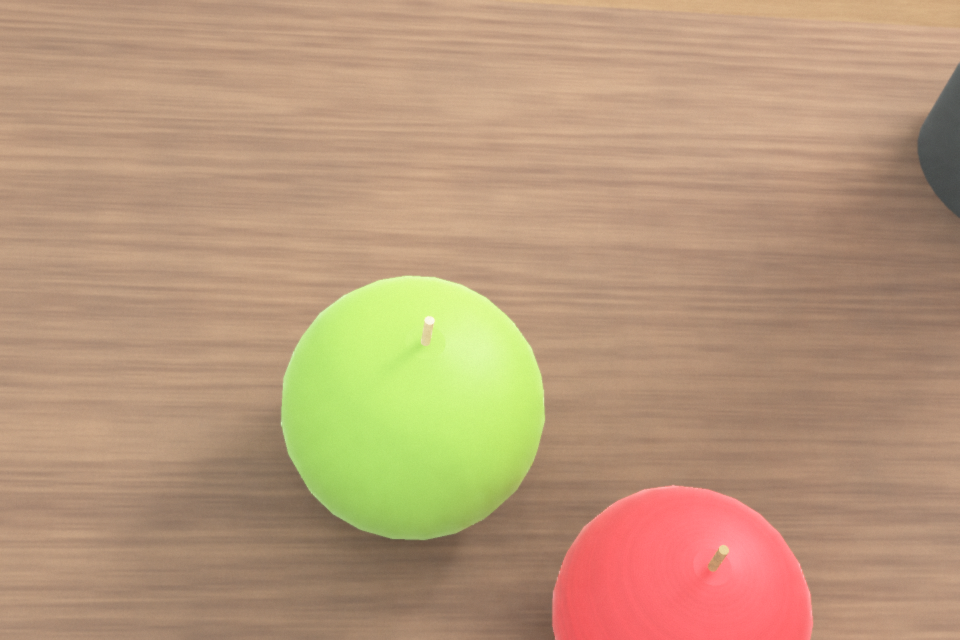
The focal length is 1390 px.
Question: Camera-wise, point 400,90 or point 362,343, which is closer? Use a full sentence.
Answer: Of point 400,90 and point 362,343, the lower depth value goes to point 362,343.

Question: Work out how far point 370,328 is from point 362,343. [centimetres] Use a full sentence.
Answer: Measured point to point, point 370,328 and point 362,343 are 0.5 cm apart.

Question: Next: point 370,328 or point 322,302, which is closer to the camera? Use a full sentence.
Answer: Measured from the camera, the closer of point 370,328 and point 322,302 is point 370,328.

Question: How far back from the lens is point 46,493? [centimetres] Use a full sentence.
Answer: In camera coordinates, point 46,493 has a depth of 39.6 cm.

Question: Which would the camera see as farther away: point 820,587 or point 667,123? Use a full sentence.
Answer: Of point 820,587 and point 667,123, the camera is farther from point 667,123.

